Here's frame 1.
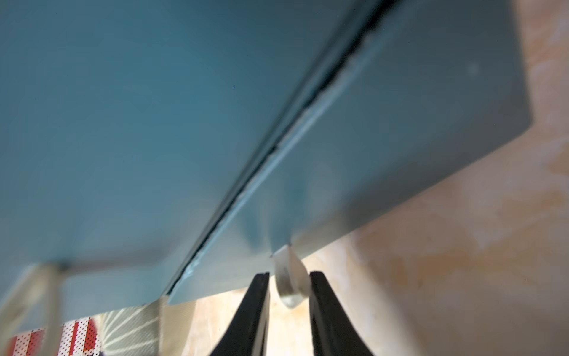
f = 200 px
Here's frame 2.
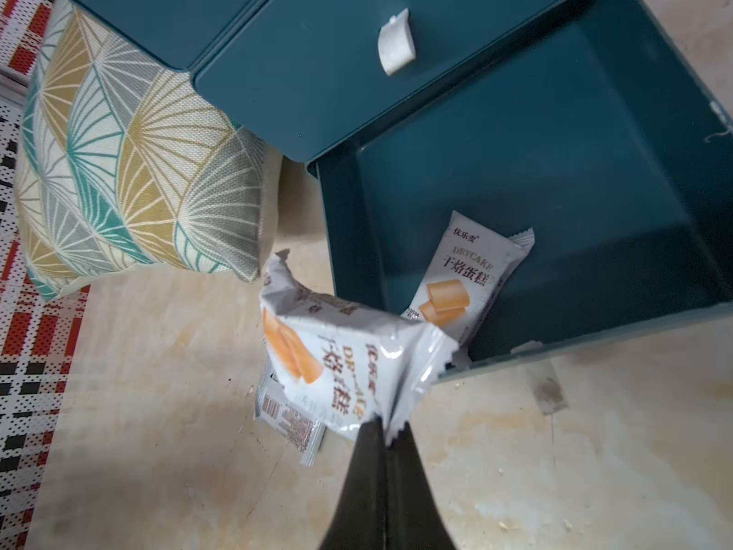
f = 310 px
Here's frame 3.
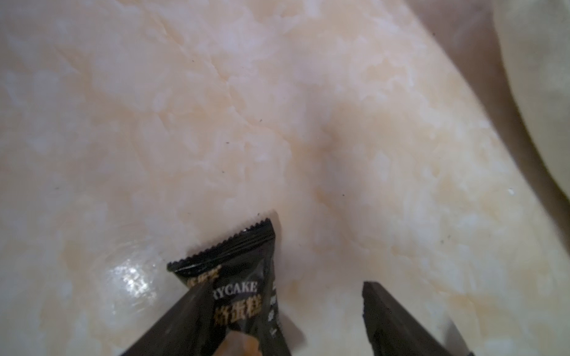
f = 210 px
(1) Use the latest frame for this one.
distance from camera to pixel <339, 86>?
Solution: 15.4 centimeters
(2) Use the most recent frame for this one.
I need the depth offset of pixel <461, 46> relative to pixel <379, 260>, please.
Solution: 4.9 centimeters
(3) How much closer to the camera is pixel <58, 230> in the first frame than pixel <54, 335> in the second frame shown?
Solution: 56.3 centimeters
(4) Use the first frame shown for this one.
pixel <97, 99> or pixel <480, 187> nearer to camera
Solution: Pixel <97, 99>
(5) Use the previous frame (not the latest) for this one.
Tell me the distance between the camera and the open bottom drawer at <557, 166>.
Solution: 18.7 centimeters
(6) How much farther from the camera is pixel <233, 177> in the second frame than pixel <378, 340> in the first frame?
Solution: 12.9 centimeters
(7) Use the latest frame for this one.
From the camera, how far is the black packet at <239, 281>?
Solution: 10.0 centimeters
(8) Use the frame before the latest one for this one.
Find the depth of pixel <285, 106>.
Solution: 16.7 centimeters
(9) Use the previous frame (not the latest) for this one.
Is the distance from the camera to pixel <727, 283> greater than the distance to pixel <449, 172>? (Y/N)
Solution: N
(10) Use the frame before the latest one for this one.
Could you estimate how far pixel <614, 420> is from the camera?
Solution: 15.0 centimeters
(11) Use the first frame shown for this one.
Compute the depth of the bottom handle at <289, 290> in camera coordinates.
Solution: 8.2 centimeters
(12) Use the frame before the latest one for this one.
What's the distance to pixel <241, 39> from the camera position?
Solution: 13.4 centimeters
